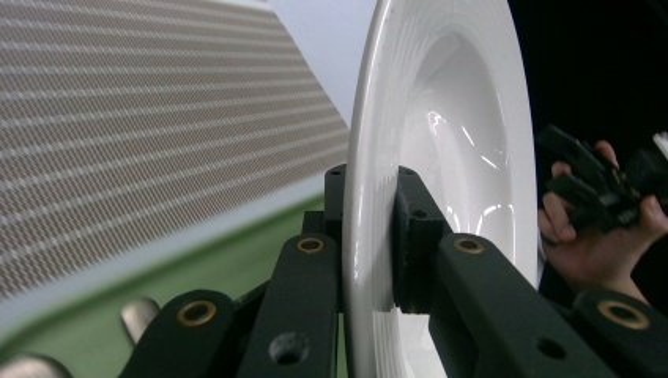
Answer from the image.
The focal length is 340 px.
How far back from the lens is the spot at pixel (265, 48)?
Its depth is about 10.6in.
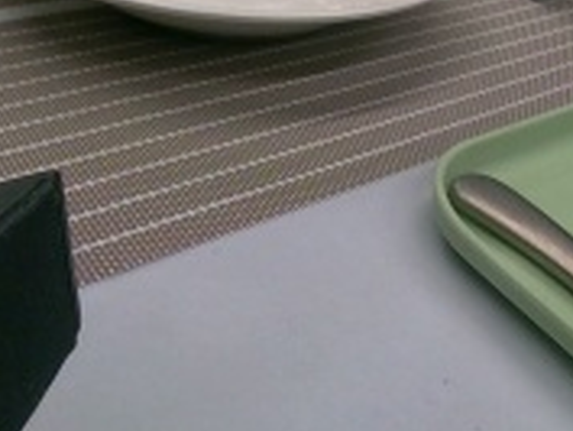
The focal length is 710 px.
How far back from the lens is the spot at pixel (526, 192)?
Its depth is about 8.6in.
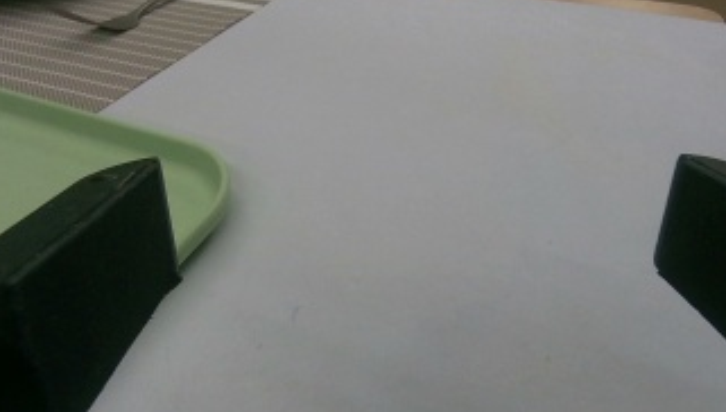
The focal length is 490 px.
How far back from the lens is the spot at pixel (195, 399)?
Its depth is about 5.5in.
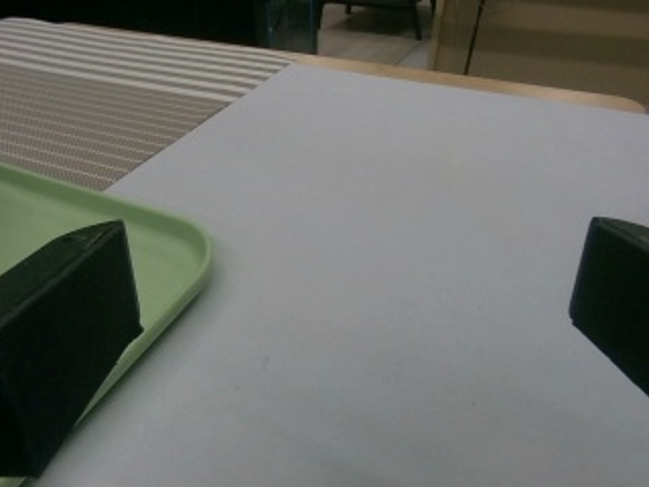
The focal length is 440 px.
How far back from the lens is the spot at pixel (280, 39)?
Its depth is about 68.6in.
